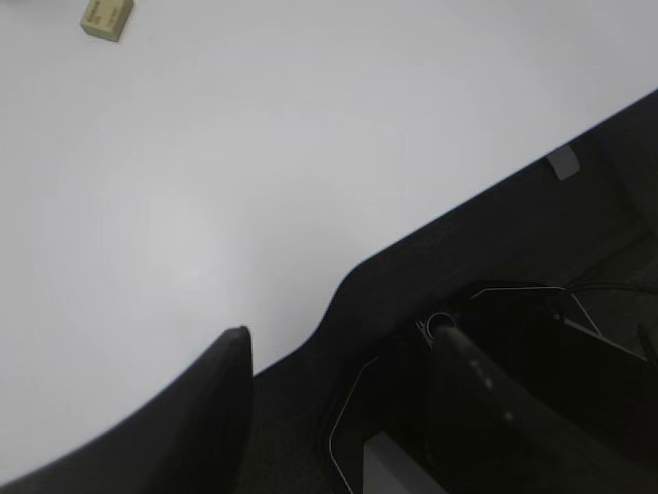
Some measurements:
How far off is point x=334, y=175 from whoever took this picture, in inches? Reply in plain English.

The depth of point x=334, y=175 is 12.5 inches.

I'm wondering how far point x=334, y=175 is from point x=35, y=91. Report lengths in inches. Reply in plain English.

Going straight from point x=35, y=91 to point x=334, y=175 covers 7.5 inches.

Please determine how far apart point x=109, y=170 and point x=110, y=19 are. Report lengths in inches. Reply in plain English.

The segment joining point x=109, y=170 and point x=110, y=19 has a length of 3.8 inches.

